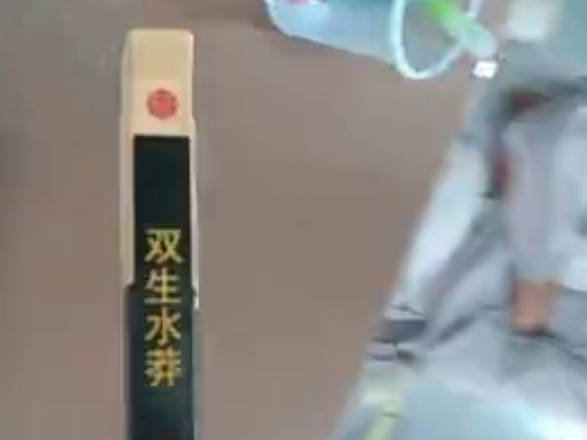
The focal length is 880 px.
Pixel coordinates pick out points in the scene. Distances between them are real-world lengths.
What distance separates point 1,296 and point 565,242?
798 mm

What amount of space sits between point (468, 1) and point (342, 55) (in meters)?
0.115

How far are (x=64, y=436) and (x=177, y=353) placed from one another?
17.40 inches

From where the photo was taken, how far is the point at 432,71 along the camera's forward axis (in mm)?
527

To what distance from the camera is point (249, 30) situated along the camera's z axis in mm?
537

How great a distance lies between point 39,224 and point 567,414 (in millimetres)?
934

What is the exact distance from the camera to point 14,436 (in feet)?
1.643

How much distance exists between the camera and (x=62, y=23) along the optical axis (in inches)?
16.71

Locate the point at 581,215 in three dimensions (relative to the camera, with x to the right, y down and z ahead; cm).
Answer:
(34.3, -0.4, 108.0)

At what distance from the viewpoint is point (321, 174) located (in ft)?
2.174

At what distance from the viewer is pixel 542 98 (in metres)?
1.110

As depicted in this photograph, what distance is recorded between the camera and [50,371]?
1.660 ft

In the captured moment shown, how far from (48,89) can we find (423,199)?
45.2cm

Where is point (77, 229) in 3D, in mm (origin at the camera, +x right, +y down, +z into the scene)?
(-121, 5, 481)

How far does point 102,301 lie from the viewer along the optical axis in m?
0.520

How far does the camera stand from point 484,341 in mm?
1145

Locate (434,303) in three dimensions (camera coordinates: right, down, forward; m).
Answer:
(0.179, 0.109, 1.136)
